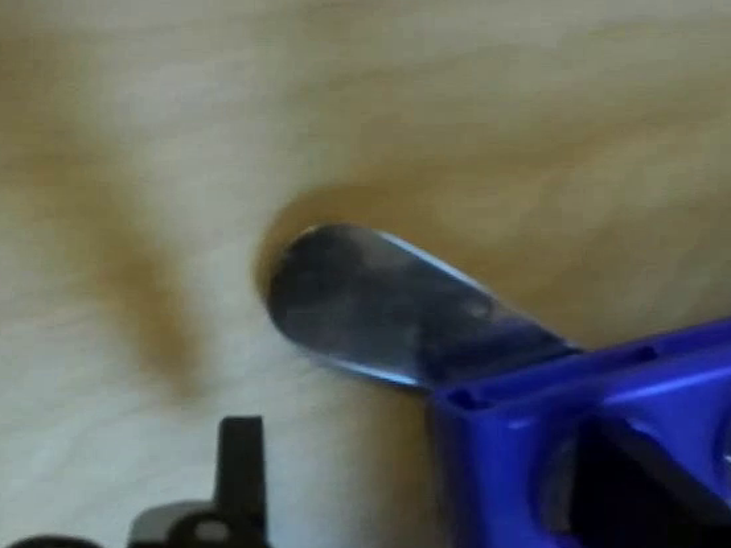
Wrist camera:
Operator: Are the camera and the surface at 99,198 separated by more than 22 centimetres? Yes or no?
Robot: No.
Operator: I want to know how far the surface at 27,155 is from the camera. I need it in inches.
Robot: 5.8 inches or so.
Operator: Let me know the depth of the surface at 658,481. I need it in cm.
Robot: 14.3 centimetres from the camera.
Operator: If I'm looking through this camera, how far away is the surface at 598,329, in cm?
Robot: Approximately 19.5 centimetres.
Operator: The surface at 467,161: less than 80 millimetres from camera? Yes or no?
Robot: No.
